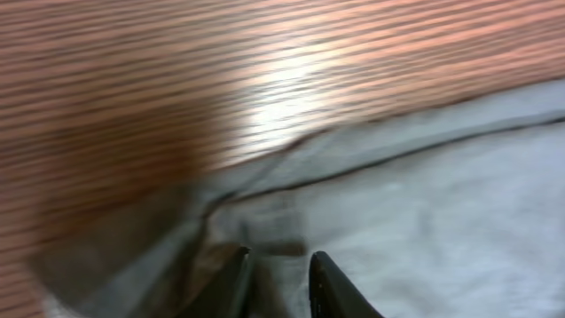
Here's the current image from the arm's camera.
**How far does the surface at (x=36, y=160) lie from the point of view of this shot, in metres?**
0.105 m

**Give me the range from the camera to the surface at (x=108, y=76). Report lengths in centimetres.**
10.6 cm

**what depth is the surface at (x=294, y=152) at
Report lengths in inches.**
4.9 in

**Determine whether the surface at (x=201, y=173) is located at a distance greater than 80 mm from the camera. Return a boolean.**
True

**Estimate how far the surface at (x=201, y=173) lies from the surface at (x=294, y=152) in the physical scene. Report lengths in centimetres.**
3.9 cm

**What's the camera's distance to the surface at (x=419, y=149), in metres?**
0.132 m

